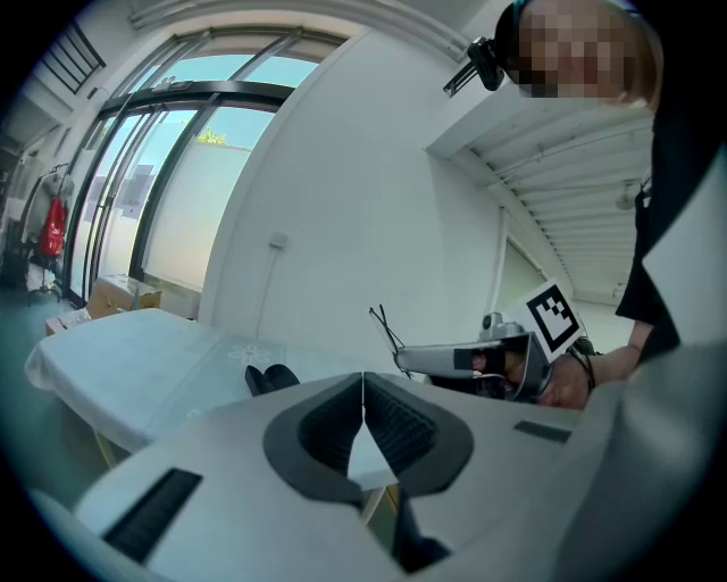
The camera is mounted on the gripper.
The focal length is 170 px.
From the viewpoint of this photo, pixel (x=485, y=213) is 143.7 cm away.
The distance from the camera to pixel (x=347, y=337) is 108.8 cm.
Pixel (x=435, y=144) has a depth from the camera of 108.4 cm.
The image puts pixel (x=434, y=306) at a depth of 128.4 cm.
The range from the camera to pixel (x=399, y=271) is 116.5 cm.
